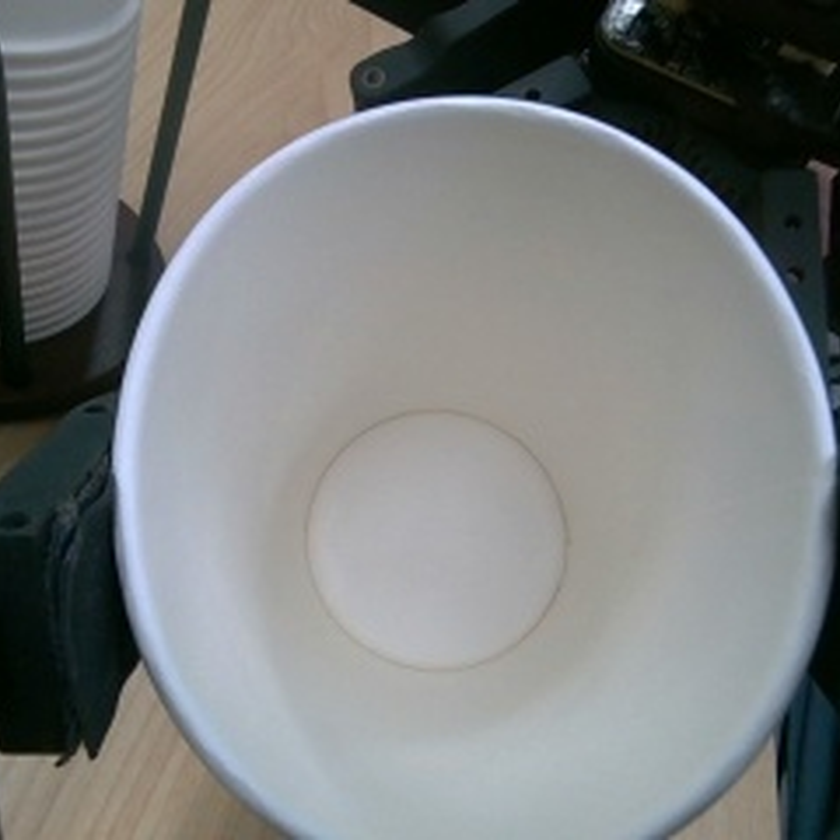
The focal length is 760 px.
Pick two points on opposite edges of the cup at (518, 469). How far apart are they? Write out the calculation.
Actual size ≈ 7.5 cm
Edge pixels: (113, 469), (831, 469)
Size in the image = 831 - 113 = 718 px
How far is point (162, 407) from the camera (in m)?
0.08
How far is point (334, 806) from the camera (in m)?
0.07
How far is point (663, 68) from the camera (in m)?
0.14
